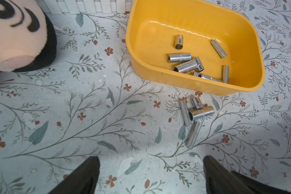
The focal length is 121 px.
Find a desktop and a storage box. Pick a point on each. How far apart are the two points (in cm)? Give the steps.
Desktop: pixel (64, 118), depth ≈ 19.1 cm
Storage box: pixel (157, 11), depth ≈ 25.7 cm
Difference in the image plane ≈ 25.0 cm
Depth difference = 25.7 - 19.1 = 6.6 cm
Total distance = √(difference in the image plane² + depth difference²) = √(25.0² + 6.6²) = 25.9 cm
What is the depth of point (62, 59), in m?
0.217
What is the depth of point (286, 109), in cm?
27.9
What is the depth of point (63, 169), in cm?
17.2
